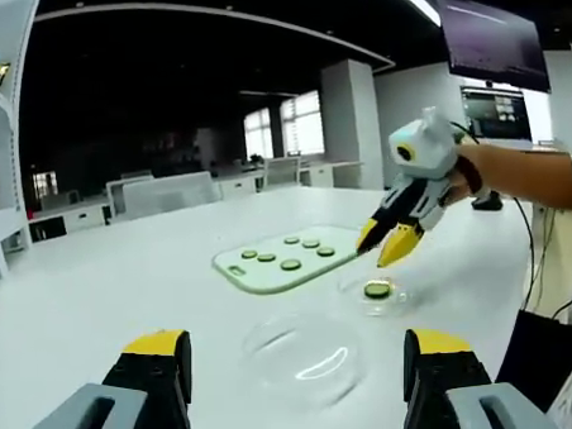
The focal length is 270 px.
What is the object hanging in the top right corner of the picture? It is a dark flat screen.
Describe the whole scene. A white table in an office-like room holds a pale green cutting board with round green slices on it, along with clear dishes. On the right, an arm holds a white gripper with black and yellow tips over a dish with a slice in it. Desks, windows and screens are visible in the background.
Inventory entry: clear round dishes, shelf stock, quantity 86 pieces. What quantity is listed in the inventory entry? 86 pieces
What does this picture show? It shows a hand-held gripper working above a white table with round green slices, a cutting board and clear dishes.
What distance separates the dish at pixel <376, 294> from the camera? 29.7 cm.
